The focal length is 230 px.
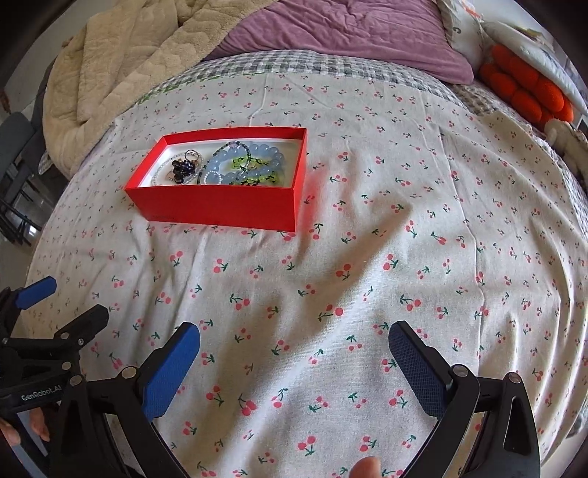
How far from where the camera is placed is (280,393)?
5.69 inches

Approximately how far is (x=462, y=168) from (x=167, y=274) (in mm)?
385

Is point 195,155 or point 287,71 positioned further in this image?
point 287,71

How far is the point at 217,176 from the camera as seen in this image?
0.18 meters

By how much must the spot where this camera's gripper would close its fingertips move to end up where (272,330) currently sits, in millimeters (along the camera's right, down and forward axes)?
(-18, 18, 38)

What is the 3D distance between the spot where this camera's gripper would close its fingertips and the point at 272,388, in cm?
5.7

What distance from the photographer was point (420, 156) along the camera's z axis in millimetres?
244

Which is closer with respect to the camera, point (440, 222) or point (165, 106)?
point (440, 222)

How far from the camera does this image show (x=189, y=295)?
185 mm

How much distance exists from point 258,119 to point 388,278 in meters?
0.27

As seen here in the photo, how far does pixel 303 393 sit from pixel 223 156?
226 mm

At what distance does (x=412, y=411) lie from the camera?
0.13 metres

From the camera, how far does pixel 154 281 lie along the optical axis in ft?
0.63

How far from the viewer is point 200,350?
0.534 ft

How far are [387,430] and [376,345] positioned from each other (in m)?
0.07

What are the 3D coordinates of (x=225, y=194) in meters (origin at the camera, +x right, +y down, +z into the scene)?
(-0.057, -0.052, 0.173)

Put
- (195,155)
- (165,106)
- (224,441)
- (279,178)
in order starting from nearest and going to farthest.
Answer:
(224,441)
(279,178)
(195,155)
(165,106)

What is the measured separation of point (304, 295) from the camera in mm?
180

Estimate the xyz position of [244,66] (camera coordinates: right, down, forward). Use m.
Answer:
(-0.104, -0.394, 0.331)

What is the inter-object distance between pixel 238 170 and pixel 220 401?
7.95 inches

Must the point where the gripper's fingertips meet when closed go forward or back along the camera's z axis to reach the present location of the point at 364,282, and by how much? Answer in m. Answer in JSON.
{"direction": "forward", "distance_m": 0.037}

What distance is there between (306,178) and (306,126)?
98mm

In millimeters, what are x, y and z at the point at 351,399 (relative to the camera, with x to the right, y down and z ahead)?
(41, 103, 140)

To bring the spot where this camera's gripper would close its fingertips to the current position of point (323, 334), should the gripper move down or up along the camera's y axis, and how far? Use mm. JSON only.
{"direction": "down", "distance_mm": 19}

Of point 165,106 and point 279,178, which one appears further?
point 165,106

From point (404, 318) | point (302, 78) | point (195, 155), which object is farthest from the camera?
point (302, 78)

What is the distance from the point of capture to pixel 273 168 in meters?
0.19
